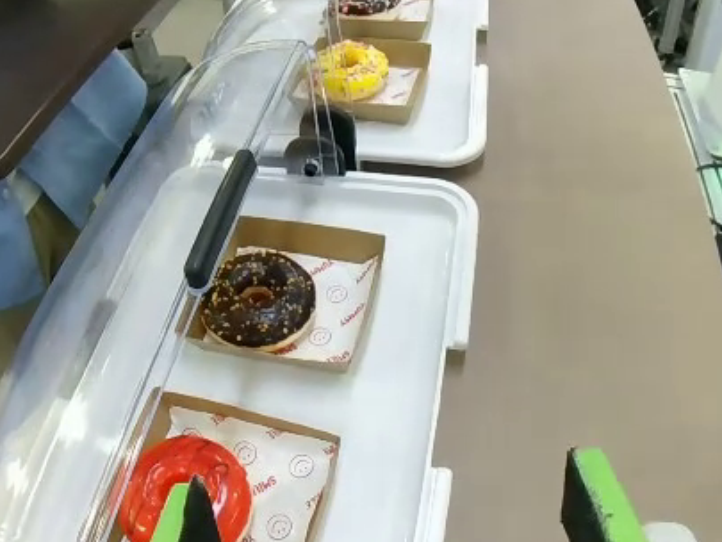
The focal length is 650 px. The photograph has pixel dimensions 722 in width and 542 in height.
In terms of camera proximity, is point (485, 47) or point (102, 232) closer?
point (102, 232)

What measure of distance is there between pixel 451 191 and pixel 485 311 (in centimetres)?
12.3

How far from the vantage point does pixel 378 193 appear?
1.992 feet

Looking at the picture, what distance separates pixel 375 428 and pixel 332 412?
34mm

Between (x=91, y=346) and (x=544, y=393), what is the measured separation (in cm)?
36.2

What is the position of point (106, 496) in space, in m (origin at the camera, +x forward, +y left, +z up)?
(0.390, 0.169, -0.150)

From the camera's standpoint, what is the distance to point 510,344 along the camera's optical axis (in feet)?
1.740

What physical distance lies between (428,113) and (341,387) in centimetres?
37.8

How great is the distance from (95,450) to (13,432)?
6.6cm

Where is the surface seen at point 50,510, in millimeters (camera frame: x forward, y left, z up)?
(387, 211, -164)

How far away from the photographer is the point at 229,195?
0.340 metres

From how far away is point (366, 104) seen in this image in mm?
703

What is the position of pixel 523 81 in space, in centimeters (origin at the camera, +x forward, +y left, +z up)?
(82.7, -21.9, 25.4)

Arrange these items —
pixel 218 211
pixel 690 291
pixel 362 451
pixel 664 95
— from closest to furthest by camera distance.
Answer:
pixel 218 211
pixel 362 451
pixel 690 291
pixel 664 95

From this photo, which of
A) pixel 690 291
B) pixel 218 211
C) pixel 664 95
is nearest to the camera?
pixel 218 211

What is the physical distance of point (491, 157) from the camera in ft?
2.311

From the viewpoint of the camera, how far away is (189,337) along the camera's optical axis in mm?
496

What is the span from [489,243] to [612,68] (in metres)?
0.442

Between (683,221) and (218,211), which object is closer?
(218,211)

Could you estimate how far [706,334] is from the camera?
21.45 inches

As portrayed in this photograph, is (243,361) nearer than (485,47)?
Yes

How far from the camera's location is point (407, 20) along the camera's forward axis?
837 mm

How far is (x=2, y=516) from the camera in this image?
1.232 feet
